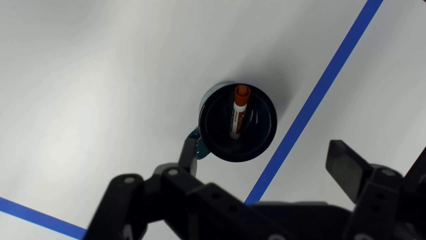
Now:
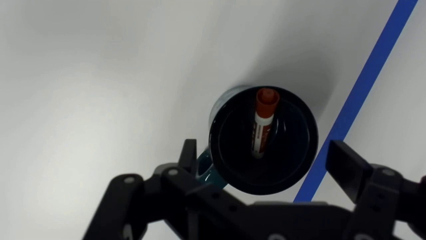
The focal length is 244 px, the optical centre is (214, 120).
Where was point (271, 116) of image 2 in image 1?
[245, 105]
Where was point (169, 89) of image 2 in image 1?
[170, 80]
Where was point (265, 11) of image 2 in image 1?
[249, 26]
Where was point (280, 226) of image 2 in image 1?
on the gripper
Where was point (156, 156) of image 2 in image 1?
[155, 132]
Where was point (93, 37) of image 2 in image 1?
[114, 35]
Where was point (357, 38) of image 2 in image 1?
[317, 53]
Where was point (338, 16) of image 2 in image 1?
[304, 35]
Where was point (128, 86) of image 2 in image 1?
[138, 75]
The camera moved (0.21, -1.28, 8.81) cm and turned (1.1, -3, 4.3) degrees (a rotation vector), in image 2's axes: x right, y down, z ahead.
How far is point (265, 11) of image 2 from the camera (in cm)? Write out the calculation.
Match in image 1: (249, 26)
Lens distortion: small
Without the rotation = (249, 26) rotated by (-1.1, 3, -4.3) degrees = (255, 28)
Disparity in y = 28 - 11 = 17 px
Pixels from centre = 28 - 120 = -92 px
Depth = (focal length * move down - pixels from centre * move ahead) / disparity = (244 * (-1.28) - (-92) * 8.81) / 17 = (-312.32 - (-810.52)) / 17 = 498.2 / 17 = 29.3 cm
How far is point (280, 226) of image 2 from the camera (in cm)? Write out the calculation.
Match in image 1: it moves with the camera, so can't triangulate
Estimated depth ≈ 7.9 cm
